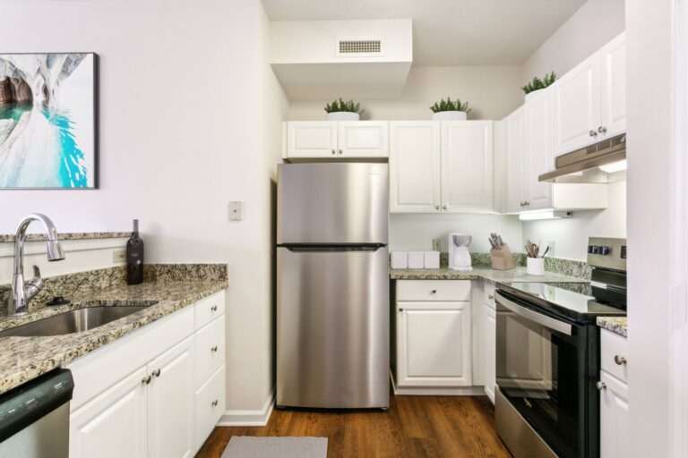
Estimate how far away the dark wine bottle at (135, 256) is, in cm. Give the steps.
Edge pixels: (135, 219), (134, 284)
Real size ≈ 37.5 cm
Apparent size = √((135 - 134)² + (284 - 219)²) = 65 px
Focal length ≈ 350 px
Distance = focal length · real size / apparent size = 350 · 37.5 / 65 = 201.9 cm
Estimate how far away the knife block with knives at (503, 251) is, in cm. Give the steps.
Edge pixels: (496, 233), (501, 270)
Real size ≈ 29.4 cm
Apparent size = √((501 - 496)² + (270 - 233)²) = 37 px
Distance = focal length · real size / apparent size = 350 · 29.4 / 37 = 278.1 cm
